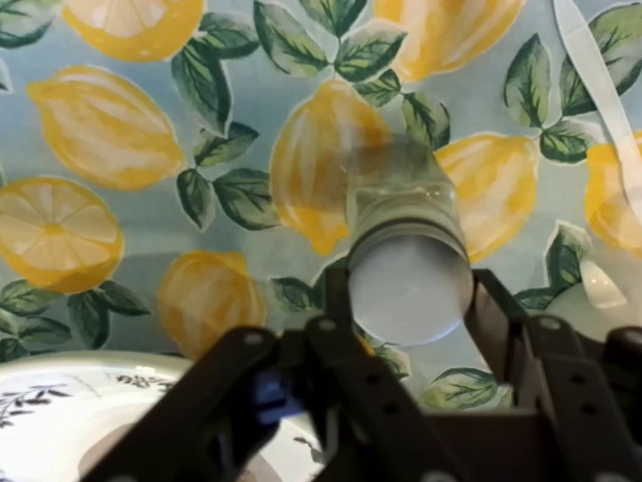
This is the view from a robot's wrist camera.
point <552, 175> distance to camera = 10.2 in
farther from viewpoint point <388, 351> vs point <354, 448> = Point <388, 351>
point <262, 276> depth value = 11.5 in
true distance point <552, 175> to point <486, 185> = 1.3 in
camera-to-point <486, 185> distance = 10.4 in
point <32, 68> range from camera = 10.0 in
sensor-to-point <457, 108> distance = 9.8 in
